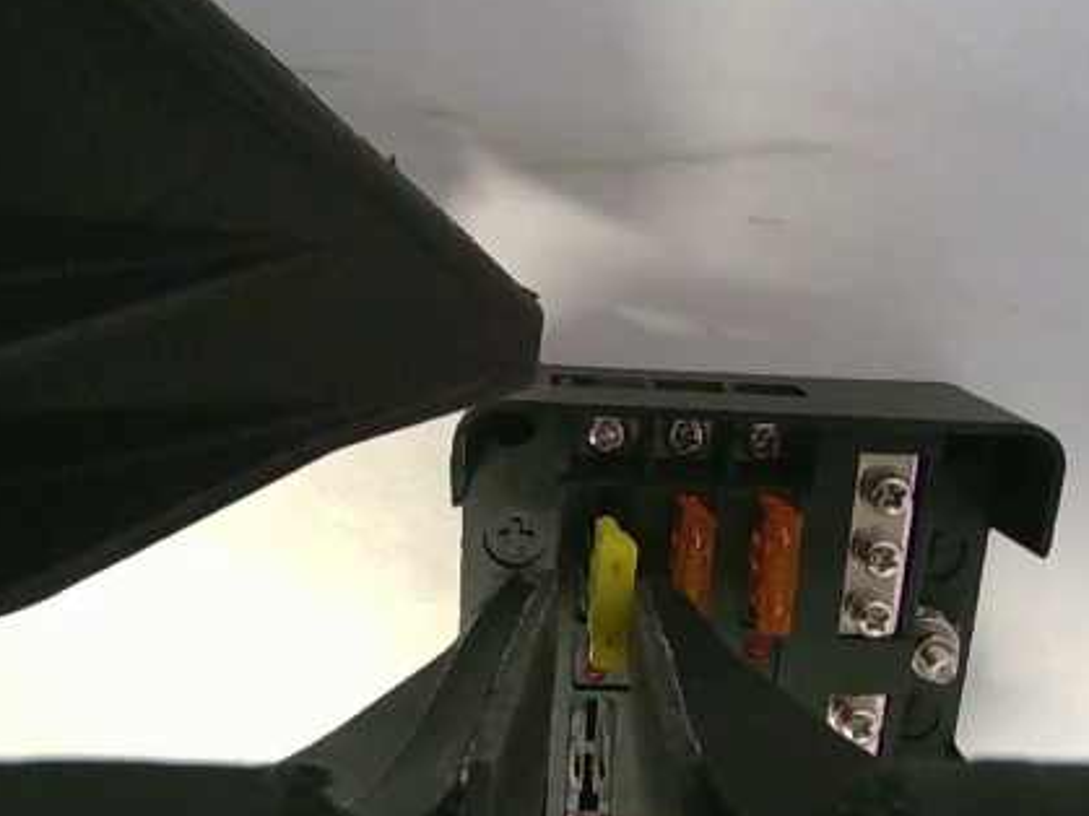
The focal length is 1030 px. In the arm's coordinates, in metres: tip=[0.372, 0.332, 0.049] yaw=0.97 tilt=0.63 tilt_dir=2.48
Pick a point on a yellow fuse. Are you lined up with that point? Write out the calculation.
Yellow fuse: pixel (614, 565)
Spot straight below the gripper: (571, 595)
Gap right in the image ≈ 0.007 m
Gap up in the image ≈ 0.006 m
Image right, in the arm's axes = (cos(yaw), sin(yaw)) = (cos(0.97), sin(0.97)) = (0.565, 0.825)
Image up, in the arm's axes = (-sin(yaw), cos(yaw)) = (-0.825, 0.565)
Move = gap right × image right + gap up × image up = 0.007 × (0.565, 0.825) + 0.006 × (-0.825, 0.565) = (-0.001, 0.009) m
Goal = tip + move = (0.372, 0.332) + (-0.001, 0.009) = (0.371, 0.341) m
Distance to move = √((-0.001)² + 0.009²) = 0.009 m
Lined up (within 0.02 m)? 0.009 < 0.02, so yes
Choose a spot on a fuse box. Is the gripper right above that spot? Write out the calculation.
Fuse box: pixel (929, 427)
Spot straight below the gripper: (571, 595)
Gap right in the image ≈ 0.051 m
Gap up in the image ≈ 0.024 m
Image right, in the arm's axes = (cos(yaw), sin(yaw)) = (cos(0.97), sin(0.97)) = (0.565, 0.825)
Image up, in the arm's axes = (-sin(yaw), cos(yaw)) = (-0.825, 0.565)
Move = gap right × image right + gap up × image up = 0.051 × (0.565, 0.825) + 0.024 × (-0.825, 0.565) = (0.009, 0.056) m
Goal = tip + move = (0.372, 0.332) + (0.009, 0.056) = (0.381, 0.388) m
Distance to move = √(0.009² + 0.056²) = 0.057 m
Lined up (within 0.02 m)? 0.057 ≥ 0.02, so no
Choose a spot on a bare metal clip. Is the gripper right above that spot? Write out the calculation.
Bare metal clip: pixel (591, 765)
Spot straight below the gripper: (571, 595)
Gap right in the image ≈ 0.003 m
Gap up in the image ≈ -0.032 m
Image right, in the arm's axes = (cos(yaw), sin(yaw)) = (cos(0.97), sin(0.97)) = (0.565, 0.825)
Image up, in the arm's axes = (-sin(yaw), cos(yaw)) = (-0.825, 0.565)
Move = gap right × image right + gap up × image up = 0.003 × (0.565, 0.825) + (-0.032) × (-0.825, 0.565) = (0.028, -0.016) m
Goal = tip + move = (0.372, 0.332) + (0.028, -0.016) = (0.400, 0.316) m
Distance to move = √(0.028² + (-0.016)²) = 0.032 m
Lined up (within 0.02 m)? 0.032 ≥ 0.02, so no
